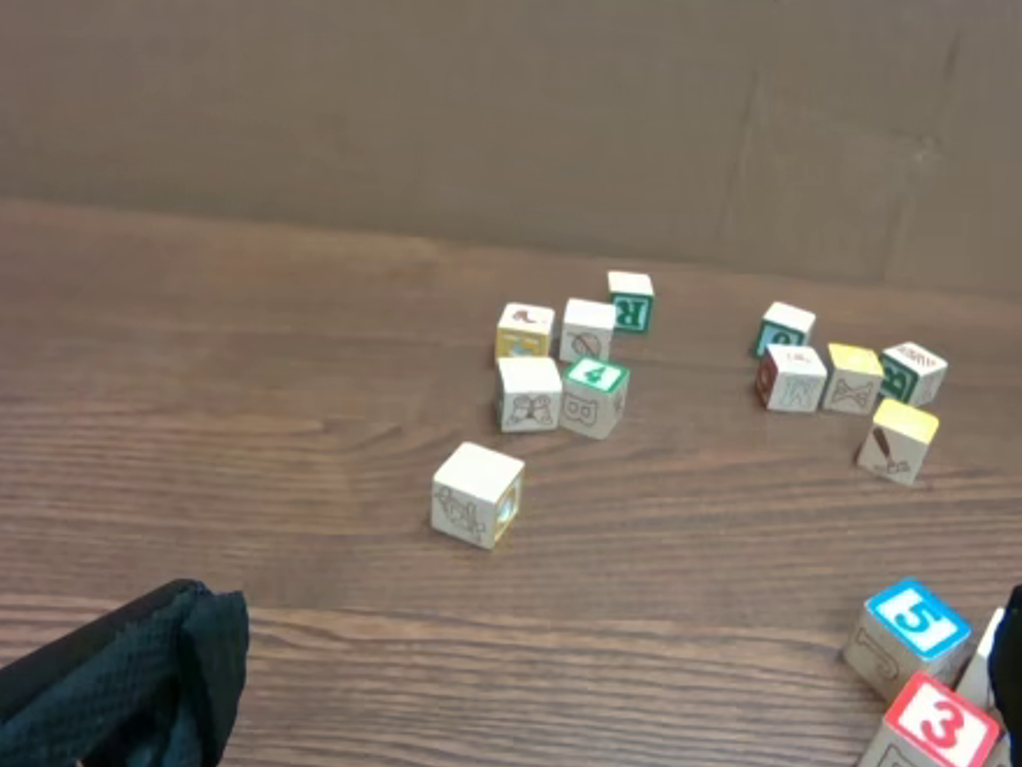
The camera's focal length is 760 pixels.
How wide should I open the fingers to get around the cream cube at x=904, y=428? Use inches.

1.1 in

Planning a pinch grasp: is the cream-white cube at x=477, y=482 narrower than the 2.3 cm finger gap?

no

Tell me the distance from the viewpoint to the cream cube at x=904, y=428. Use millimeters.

Depth: 399 mm.

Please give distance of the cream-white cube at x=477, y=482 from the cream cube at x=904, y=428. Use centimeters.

That's roughly 23.0 cm.

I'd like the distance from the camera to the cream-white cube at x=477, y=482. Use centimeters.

Roughly 31.9 cm.

